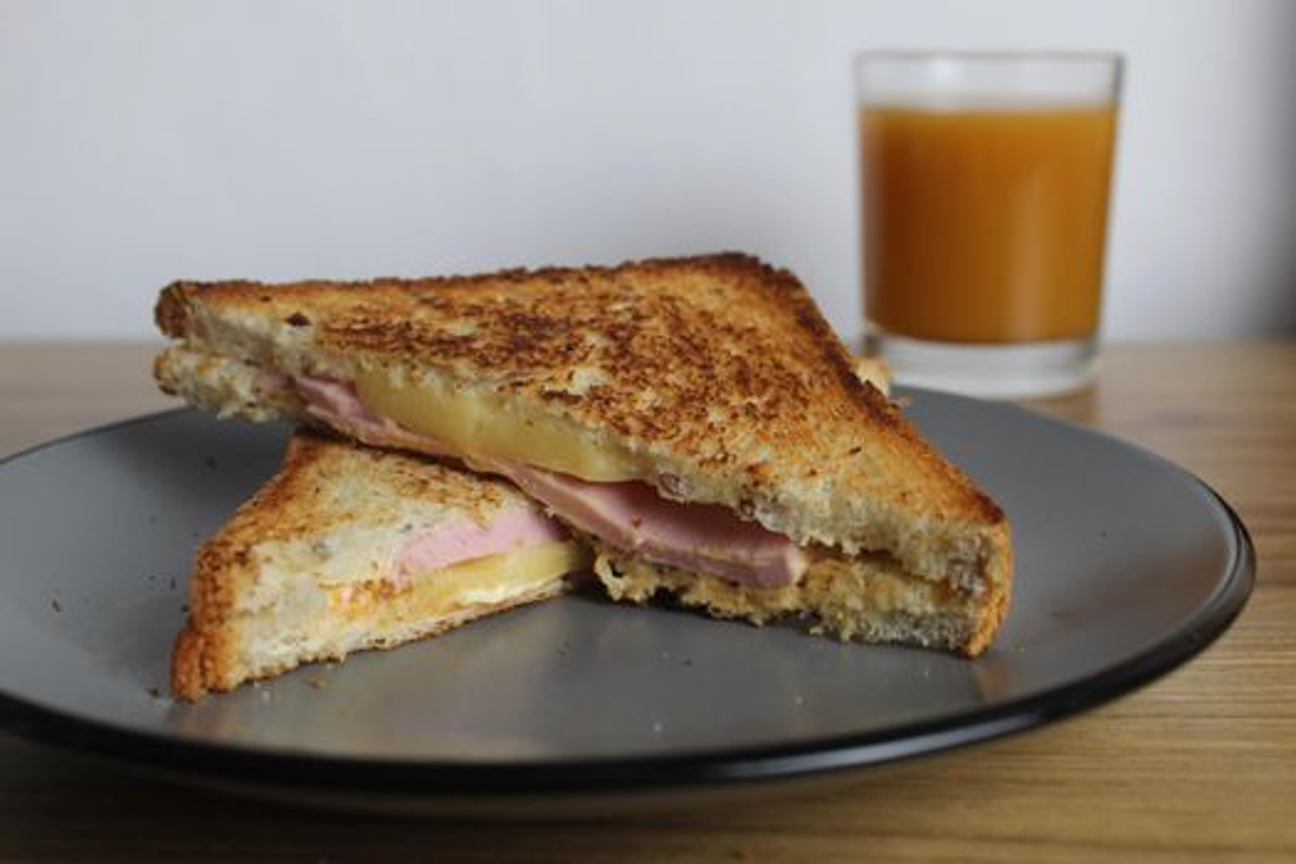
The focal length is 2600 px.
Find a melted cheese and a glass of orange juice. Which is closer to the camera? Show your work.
Melted cheese: pixel (494, 428), depth: about 44.4 cm
Glass of orange juice: pixel (986, 216), depth: about 60.6 cm
Depths: 44.4 < 60.6
Answer: melted cheese
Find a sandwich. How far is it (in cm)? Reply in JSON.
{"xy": [630, 425], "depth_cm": 43.2}
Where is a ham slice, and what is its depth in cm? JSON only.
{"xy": [593, 499], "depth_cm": 43.6}
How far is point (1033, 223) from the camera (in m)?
0.607
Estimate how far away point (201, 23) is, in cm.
69.2
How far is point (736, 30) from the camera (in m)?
0.682
